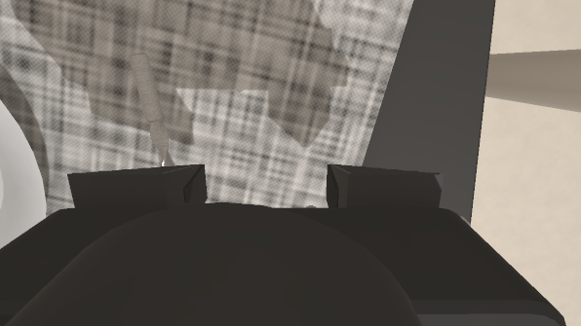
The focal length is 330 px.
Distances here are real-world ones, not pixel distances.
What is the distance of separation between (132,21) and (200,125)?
2.28 inches

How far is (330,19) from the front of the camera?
0.156 m

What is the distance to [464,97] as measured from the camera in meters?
0.168

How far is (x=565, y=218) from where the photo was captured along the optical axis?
1120 millimetres

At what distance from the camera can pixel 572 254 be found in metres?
1.159

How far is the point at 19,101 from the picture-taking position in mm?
170

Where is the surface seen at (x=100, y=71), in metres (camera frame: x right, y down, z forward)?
(-0.096, -0.046, 0.165)

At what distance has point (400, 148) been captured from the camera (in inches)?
6.92

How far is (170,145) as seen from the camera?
0.574 feet

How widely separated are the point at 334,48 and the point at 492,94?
63.5cm

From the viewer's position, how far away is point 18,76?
0.544 feet

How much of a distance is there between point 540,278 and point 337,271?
1516 millimetres

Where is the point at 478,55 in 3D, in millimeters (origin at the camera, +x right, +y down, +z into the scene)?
(92, -53, 162)

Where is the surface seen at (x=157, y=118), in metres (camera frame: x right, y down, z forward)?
(-0.066, -0.022, 0.163)

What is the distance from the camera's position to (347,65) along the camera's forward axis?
162 mm

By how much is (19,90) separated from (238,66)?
0.114m

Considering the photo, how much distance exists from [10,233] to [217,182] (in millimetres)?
117

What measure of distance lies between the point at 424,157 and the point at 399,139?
17 mm
